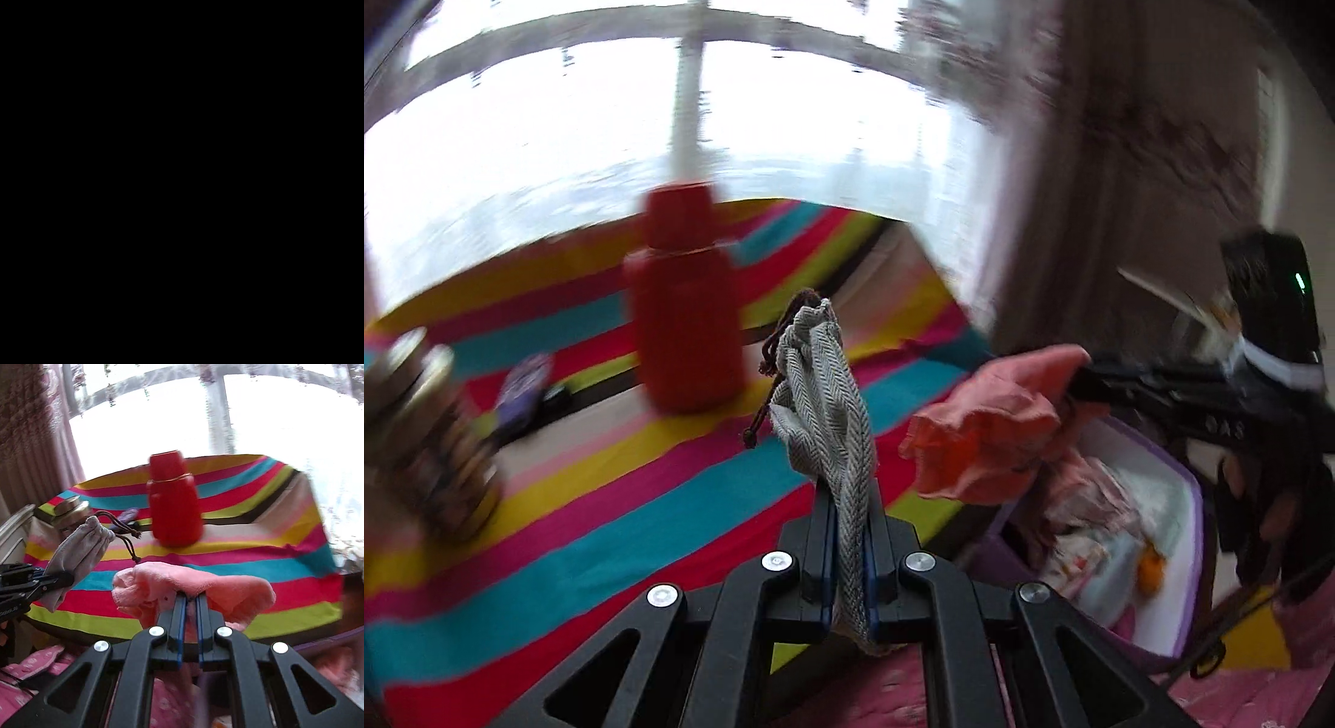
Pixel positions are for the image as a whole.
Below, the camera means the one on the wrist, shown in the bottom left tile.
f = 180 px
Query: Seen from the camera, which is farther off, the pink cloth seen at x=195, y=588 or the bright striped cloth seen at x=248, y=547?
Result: the bright striped cloth
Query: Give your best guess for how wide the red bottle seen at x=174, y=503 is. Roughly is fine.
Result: 115 millimetres
